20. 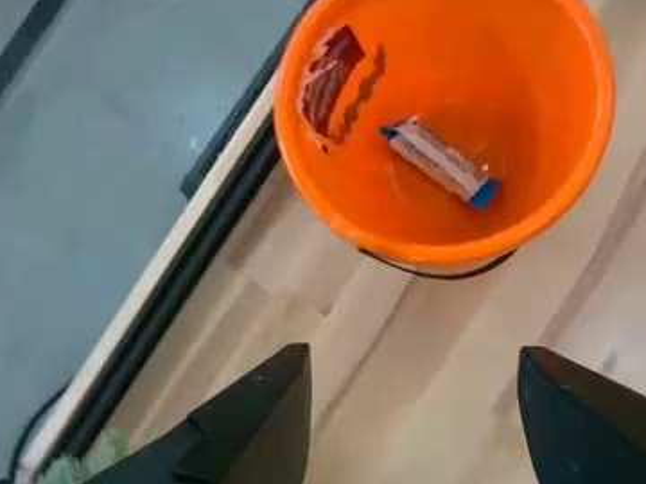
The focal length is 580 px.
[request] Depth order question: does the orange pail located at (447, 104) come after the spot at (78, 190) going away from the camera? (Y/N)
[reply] N.
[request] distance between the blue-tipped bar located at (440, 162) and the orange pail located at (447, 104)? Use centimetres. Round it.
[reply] Roughly 4 centimeters.
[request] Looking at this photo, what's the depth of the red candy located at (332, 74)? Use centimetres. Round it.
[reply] Roughly 34 centimeters.
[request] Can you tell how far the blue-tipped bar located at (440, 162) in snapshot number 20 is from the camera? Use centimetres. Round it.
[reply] Roughly 39 centimeters.
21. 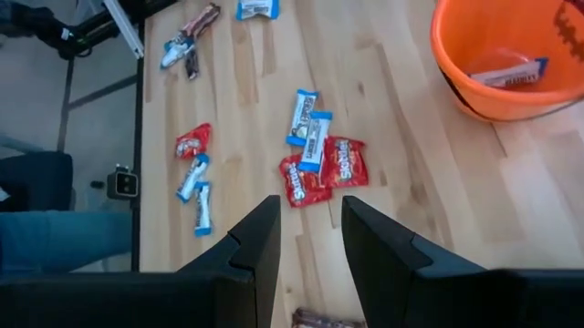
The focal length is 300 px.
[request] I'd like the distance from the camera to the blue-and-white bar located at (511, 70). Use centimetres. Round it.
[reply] Roughly 36 centimeters.
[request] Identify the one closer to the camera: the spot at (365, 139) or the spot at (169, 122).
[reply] The spot at (365, 139).
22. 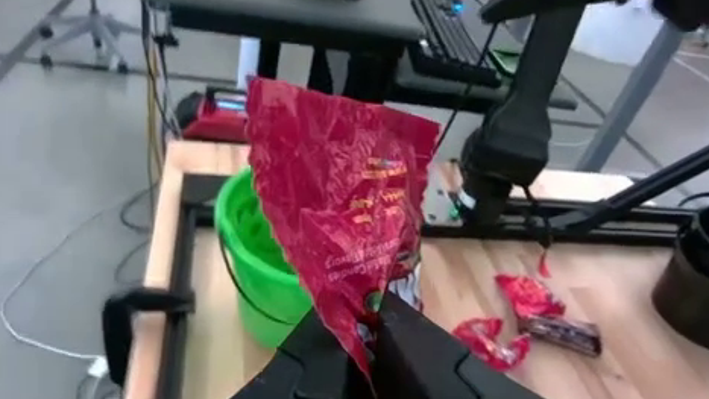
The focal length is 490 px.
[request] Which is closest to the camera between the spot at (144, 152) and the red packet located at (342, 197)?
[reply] The red packet located at (342, 197).
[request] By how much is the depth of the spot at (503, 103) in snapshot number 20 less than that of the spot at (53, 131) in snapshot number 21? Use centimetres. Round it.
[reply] 185 centimeters.
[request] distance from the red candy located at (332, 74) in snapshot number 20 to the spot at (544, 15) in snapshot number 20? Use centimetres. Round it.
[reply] Roughly 12 centimeters.
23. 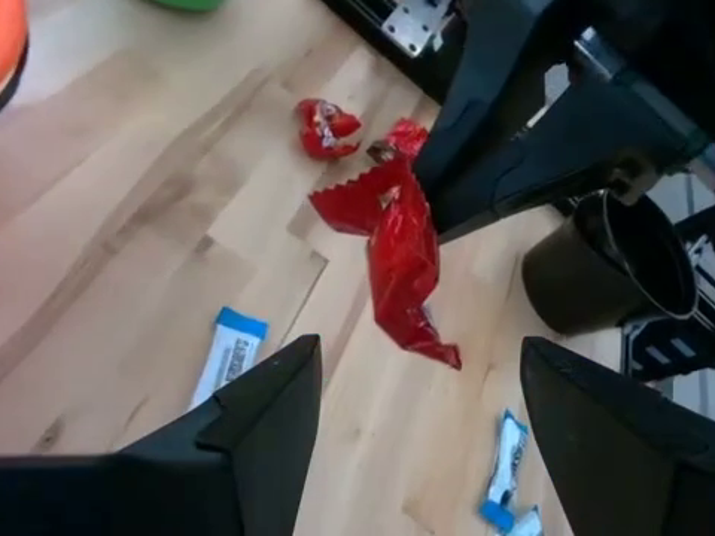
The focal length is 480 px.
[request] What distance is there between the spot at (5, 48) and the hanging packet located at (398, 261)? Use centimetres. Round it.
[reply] Roughly 17 centimeters.
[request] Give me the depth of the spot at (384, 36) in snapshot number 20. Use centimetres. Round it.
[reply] Roughly 35 centimeters.
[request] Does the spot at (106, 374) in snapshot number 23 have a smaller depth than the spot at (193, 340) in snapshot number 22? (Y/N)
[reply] Y.
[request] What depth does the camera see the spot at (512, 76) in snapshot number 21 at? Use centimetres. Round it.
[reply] Roughly 36 centimeters.
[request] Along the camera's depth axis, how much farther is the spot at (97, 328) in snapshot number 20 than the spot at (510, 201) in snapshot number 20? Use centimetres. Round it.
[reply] Roughly 101 centimeters.
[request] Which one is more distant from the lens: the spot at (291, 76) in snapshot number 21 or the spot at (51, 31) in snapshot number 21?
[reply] The spot at (51, 31) in snapshot number 21.
